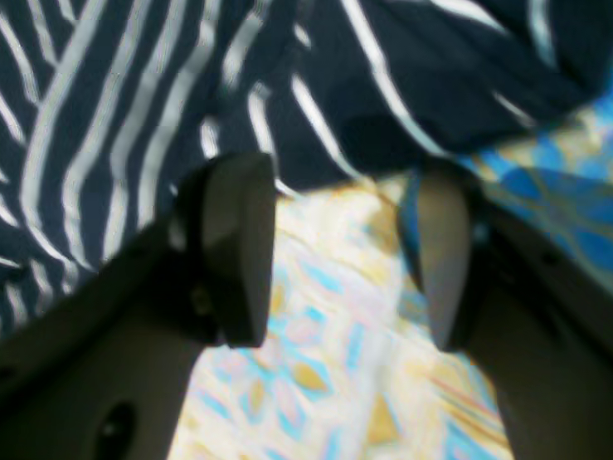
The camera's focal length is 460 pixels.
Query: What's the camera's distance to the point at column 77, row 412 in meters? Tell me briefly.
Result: It's roughly 0.064 meters from the lens.
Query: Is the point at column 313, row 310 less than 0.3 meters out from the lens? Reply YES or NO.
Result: YES.
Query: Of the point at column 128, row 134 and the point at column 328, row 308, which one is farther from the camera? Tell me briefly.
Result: I think the point at column 128, row 134.
